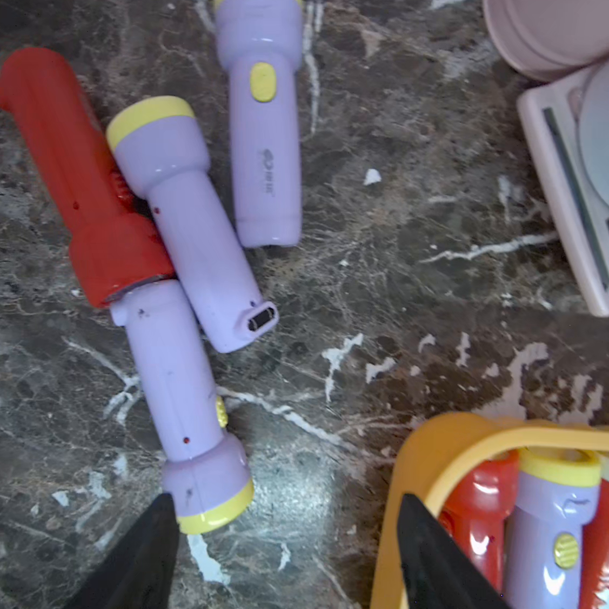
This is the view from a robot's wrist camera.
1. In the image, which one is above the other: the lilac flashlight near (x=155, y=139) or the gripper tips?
In the image, the lilac flashlight near (x=155, y=139) is above the gripper tips.
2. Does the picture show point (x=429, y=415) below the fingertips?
No.
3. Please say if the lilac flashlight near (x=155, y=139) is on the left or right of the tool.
Going by the photo, left.
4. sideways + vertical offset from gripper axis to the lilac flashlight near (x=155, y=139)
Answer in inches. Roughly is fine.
It's 2in to the left and 3in up in the gripper's frame.
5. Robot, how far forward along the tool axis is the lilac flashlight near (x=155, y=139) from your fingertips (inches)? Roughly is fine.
5in from the fingertips.
